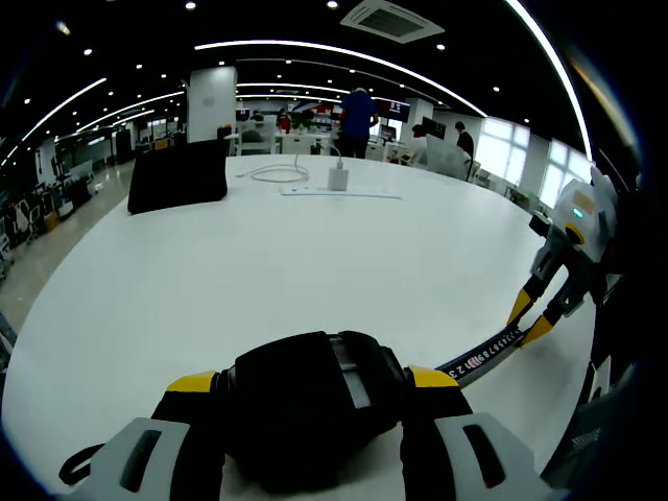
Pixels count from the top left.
Between the case located at (314, 410) and point (357, 222), what's closest to the camera? Answer in a sentence.

The case located at (314, 410) is the nearer one.

What's the depth of point (458, 176) in this frame? A rough figure will do. Tell me briefly.

56 inches.

What is the distance between the camera and point (493, 130)? A rough figure will do. Answer in a sentence.

I'd say 143 inches.

What's the depth to point (357, 260)? A rough figure will do. Tell me briefly.

About 11 inches.

is point (431, 358) behind point (192, 295) depth-wise

No.

